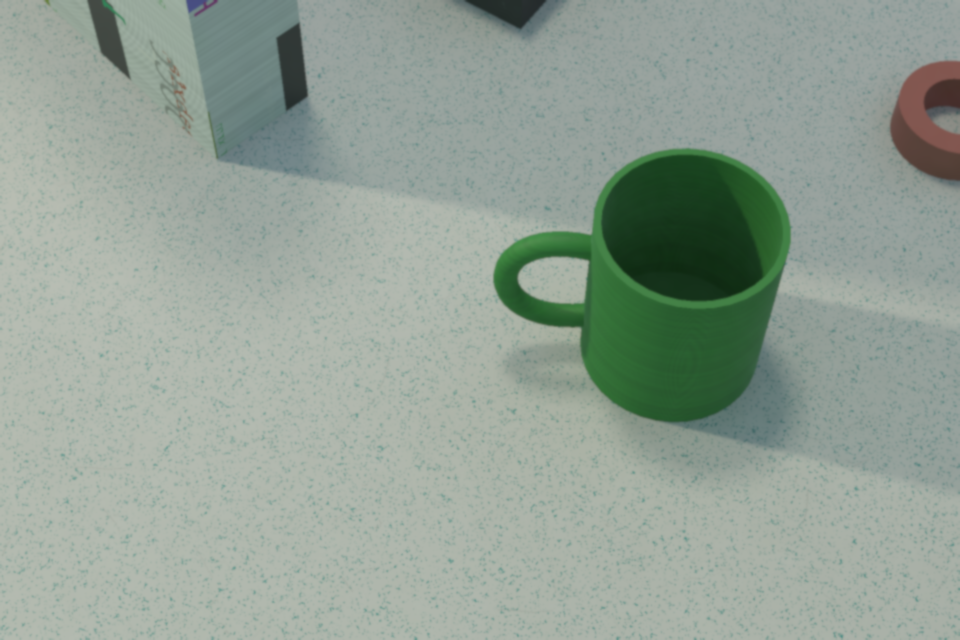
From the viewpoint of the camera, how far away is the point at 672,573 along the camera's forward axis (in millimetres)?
645

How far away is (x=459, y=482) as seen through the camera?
0.665m

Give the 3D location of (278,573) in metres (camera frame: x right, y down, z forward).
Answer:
(-0.077, 0.096, 0.643)

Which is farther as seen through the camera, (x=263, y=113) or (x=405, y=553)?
(x=263, y=113)

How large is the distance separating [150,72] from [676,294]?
0.824 feet

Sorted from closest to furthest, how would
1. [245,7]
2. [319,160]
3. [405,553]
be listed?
[405,553] → [245,7] → [319,160]

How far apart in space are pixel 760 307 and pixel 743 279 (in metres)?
0.064

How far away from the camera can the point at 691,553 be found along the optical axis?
0.649m

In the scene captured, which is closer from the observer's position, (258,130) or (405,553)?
(405,553)

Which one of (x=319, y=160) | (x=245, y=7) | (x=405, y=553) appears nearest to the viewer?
(x=405, y=553)

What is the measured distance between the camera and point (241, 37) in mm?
706

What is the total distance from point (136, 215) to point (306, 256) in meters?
0.078

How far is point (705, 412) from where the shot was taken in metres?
0.678

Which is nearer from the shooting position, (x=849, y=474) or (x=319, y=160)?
(x=849, y=474)

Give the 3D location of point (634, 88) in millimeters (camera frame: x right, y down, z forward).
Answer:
(71, -106, 775)

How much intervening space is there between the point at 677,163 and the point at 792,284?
9.7cm

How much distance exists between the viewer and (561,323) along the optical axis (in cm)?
68.1

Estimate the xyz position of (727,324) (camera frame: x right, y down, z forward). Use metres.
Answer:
(0.091, 0.002, 0.623)

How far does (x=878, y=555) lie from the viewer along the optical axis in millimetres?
649

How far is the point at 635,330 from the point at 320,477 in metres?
0.138

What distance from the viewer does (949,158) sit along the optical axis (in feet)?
2.417

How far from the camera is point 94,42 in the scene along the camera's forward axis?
2.561 ft
